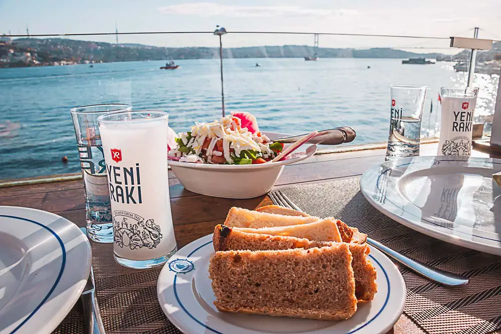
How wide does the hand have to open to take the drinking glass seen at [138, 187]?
around 0.051 m
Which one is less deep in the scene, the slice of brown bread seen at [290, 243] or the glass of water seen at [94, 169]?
the slice of brown bread
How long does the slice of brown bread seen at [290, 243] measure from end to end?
around 0.128 m
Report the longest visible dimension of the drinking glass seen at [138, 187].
around 0.135 m
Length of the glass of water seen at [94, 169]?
around 0.132 m
